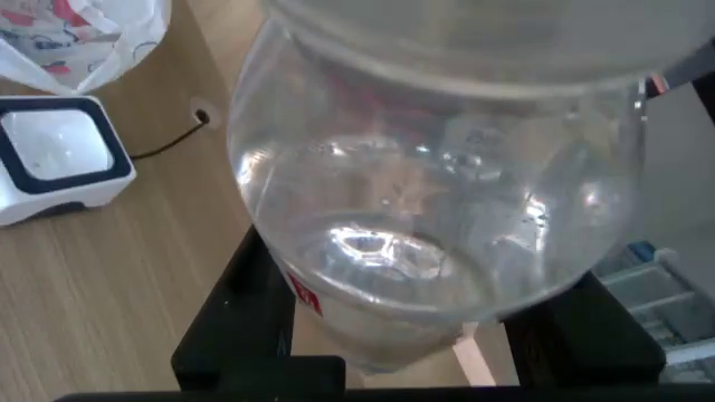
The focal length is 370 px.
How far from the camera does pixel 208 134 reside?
1.857 feet

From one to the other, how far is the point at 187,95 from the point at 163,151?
0.13m

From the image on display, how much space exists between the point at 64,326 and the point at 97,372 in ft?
0.16

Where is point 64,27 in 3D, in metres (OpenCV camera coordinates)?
(-0.348, -0.209, 0.430)

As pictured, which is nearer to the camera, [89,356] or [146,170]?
[89,356]

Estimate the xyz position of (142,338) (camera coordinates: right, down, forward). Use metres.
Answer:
(-0.213, 0.138, 0.361)

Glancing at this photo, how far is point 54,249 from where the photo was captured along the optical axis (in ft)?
1.09

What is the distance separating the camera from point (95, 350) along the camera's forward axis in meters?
0.33

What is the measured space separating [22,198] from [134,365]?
180 millimetres

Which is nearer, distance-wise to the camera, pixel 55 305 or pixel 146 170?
pixel 55 305

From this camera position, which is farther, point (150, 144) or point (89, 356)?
point (150, 144)

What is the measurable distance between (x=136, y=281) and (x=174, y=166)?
0.553 feet

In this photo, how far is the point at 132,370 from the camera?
0.34 metres

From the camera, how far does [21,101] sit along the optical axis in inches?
12.02

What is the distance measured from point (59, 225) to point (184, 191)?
0.15 meters

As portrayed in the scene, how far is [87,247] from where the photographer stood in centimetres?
35.5

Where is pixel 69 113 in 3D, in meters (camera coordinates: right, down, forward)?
(-0.264, -0.082, 0.333)

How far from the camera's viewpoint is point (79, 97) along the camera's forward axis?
34.3cm

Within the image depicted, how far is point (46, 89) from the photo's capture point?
1.088 ft

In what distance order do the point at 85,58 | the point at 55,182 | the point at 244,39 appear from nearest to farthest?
1. the point at 55,182
2. the point at 85,58
3. the point at 244,39

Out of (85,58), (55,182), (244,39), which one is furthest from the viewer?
(244,39)

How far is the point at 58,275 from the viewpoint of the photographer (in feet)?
1.07

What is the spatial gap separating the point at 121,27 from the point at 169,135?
0.456 feet
